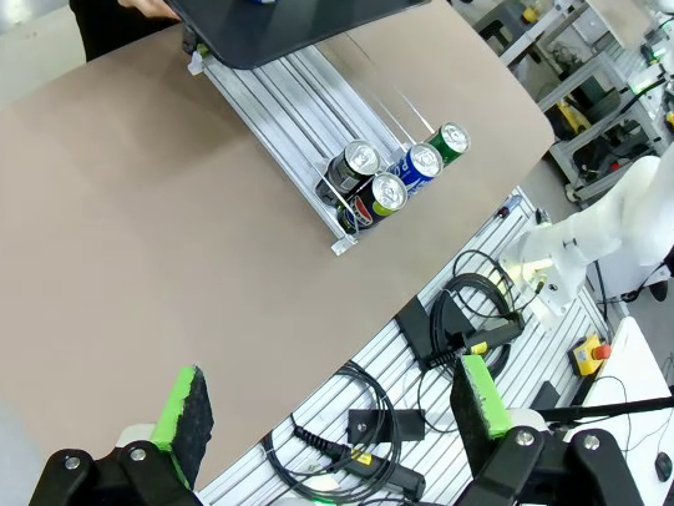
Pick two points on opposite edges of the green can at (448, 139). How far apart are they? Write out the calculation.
Physical size ≈ 4.8 cm
Edges: (440, 128), (460, 155)
Apparent size = √((460 - 440)² + (155 - 128)²) = 34 px
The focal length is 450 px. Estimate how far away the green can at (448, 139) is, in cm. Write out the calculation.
Depth = focal length · physical size / apparent size = 450 · 4.8 / 34 = 63.5 cm
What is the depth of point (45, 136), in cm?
56.0
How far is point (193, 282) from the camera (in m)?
0.577
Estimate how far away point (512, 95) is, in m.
0.941
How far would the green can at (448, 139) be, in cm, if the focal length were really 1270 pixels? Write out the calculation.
Depth = focal length · physical size / apparent size = 1270 · 4.8 / 34 = 179.3 cm
